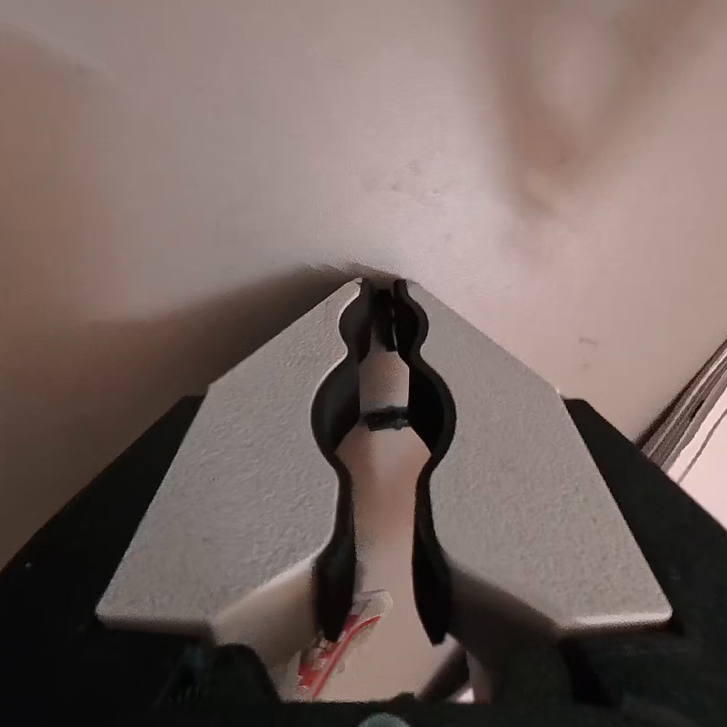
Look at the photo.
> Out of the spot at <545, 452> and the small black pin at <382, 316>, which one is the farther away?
The small black pin at <382, 316> is the farther one.
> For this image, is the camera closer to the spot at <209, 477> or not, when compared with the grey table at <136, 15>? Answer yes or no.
Yes.
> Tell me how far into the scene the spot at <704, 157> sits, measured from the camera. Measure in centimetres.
Maybe 15.6 centimetres.
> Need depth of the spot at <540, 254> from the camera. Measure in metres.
0.158 metres from the camera.
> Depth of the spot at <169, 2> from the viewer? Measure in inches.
5.1 inches.
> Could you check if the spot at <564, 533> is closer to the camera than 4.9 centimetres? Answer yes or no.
No.
